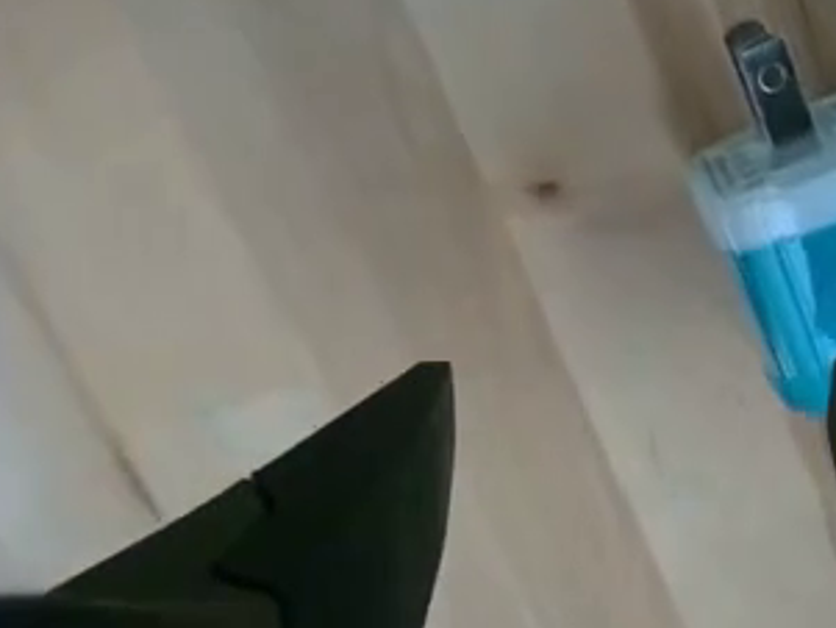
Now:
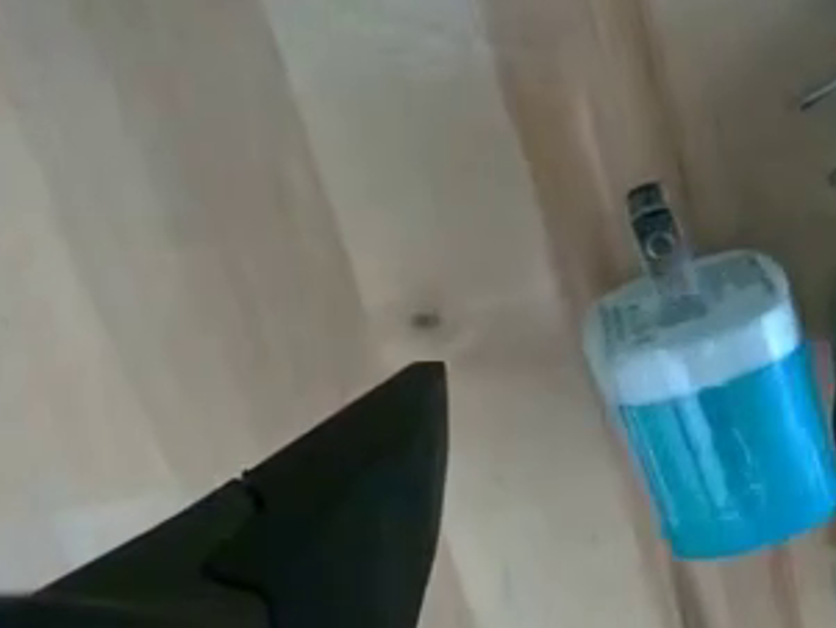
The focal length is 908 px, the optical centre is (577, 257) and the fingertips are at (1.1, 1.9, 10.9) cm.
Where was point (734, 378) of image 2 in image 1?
out of view
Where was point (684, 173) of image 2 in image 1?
[804, 5]
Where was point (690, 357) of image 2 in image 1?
[797, 200]
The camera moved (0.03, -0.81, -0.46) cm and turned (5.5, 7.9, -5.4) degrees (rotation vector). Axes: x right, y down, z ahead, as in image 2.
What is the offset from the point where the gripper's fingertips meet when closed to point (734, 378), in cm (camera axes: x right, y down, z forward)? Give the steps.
Match in image 1: out of view, so can't triangulate
Estimated depth ≈ 12.0 cm
Right of the camera = (x - centre x) * depth / focal length = (734 - 577) * 12.0 / 908 = 2.1 cm
Down from the camera = (y - centre y) * depth / focal length = (378 - 257) * 12.0 / 908 = 1.6 cm
Offset = (right, down, depth) - fingertips = (2.1, 1.6, 12.0) - (1.1, 1.9, 10.9) = (1.0, -0.3, 1.1) cm
Would closing now pinch that exact spot? maybe
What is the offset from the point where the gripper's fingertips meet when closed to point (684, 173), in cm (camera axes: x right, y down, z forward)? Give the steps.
Match in image 1: (804, 5)
Lens distortion: small
With the camera's turn undone = (804, 5) rotated by (-5.5, -7.9, 5.4) degrees = (689, 117)
Parallax in y = 117 - 173 = -56 px
Pixels from centre = 117 - 257 = -140 px
Depth = (focal length * move down - pixels from centre * move ahead) / parallax = (908 * (-0.81) - (-140) * (-0.46)) / (-56) = (-735.48 - 64.4) / (-56) = -799.88 / (-56) = 14.3 cm
Right of the camera = (x - centre x) * depth / focal length = (684 - 577) * 14.3 / 908 = 1.7 cm
Down from the camera = (y - centre y) * depth / focal length = (173 - 257) * 14.3 / 908 = -1.3 cm
Offset = (right, down, depth) - fingertips = (1.7, -1.3, 14.3) - (1.1, 1.9, 10.9) = (0.6, -3.2, 3.4) cm
Would closing now pinch that exact spot? no
